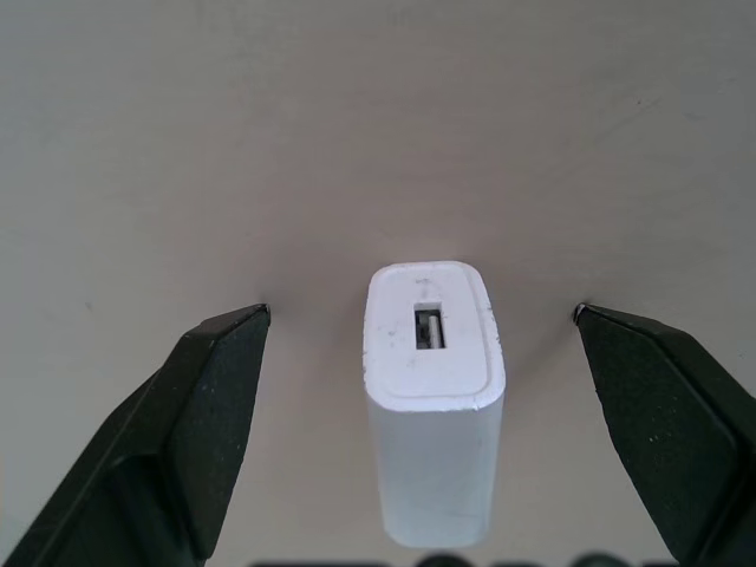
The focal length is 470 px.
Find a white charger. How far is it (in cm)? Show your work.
Pixel: (432, 395)
Edges: (369, 405), (502, 405)
Apparent size = 502 - 369 = 133 px
Actual size ~ 2.2 cm
Depth = focal length * actual size / apparent size = 470 * 2.2 / 133 = 7.8 cm
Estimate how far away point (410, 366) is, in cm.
8.1
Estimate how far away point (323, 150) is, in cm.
8.7
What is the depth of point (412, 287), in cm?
9.1
